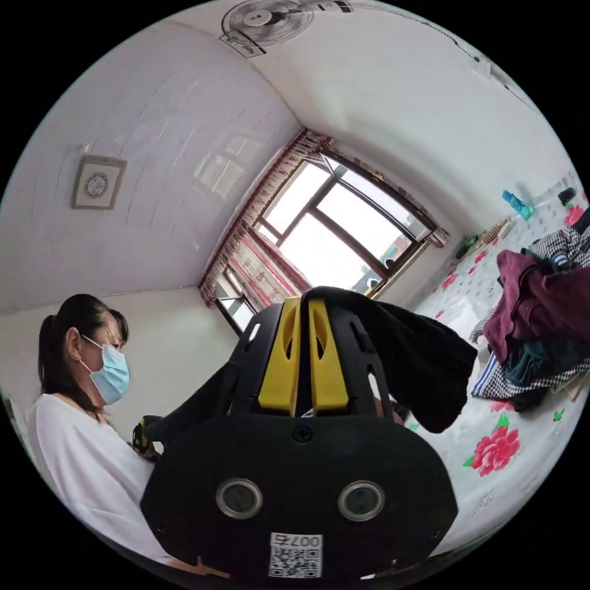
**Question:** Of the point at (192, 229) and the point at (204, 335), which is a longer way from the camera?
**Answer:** The point at (204, 335).

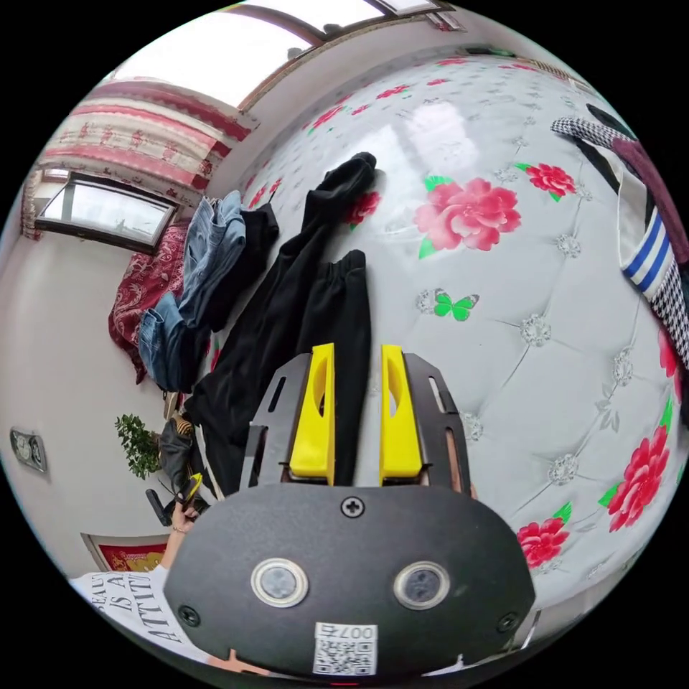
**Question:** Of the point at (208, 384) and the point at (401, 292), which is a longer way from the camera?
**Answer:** The point at (208, 384).

